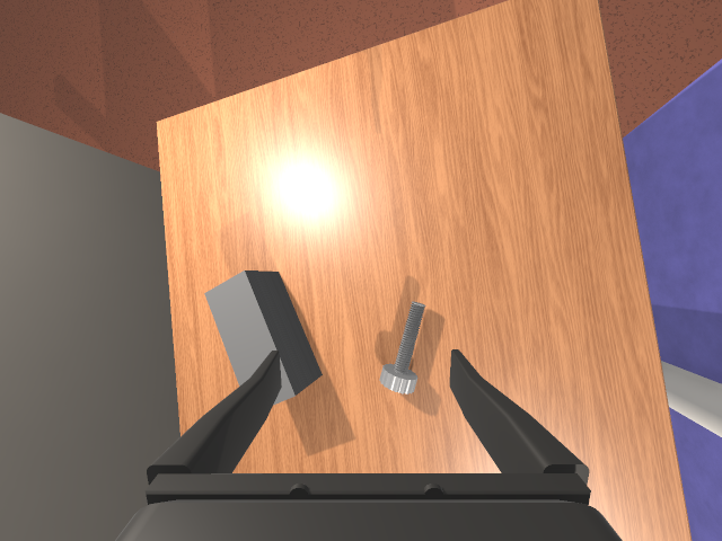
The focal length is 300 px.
Measure the straight-line distance from the block near column 262, row 328 to the bolt near column 399, row 372. Answer in centimetres. Answer in a sentence.
Measured in 3D, the distance from the block near column 262, row 328 to the bolt near column 399, row 372 is 15.1 cm.
From where this photo was taken, how far away is the bolt near column 399, row 372 (centimetres)? Answer in a sentence.
The depth at the bolt near column 399, row 372 is 31.1 cm.
I'm checking: the spot at pixel column 316, row 193 further than 24 cm from the camera? True or false?
true
how far between the spot at pixel column 402, row 287 and the spot at pixel column 454, row 76
Answer in centimetres. Answer in a sentence.
The segment joining the spot at pixel column 402, row 287 and the spot at pixel column 454, row 76 has a length of 24.2 cm.
I need to know if the spot at pixel column 513, row 202 is closer than 10 cm to the camera. True or false?
false
The block near column 262, row 328 is less than 60 cm from camera, true? True or false?
true
Is it the spot at pixel column 176, row 9 or the spot at pixel column 287, row 438 that's farther from the camera? Answer in a sentence.
Depth comparison of the spot at pixel column 176, row 9 and the spot at pixel column 287, row 438: the farther is the spot at pixel column 176, row 9.
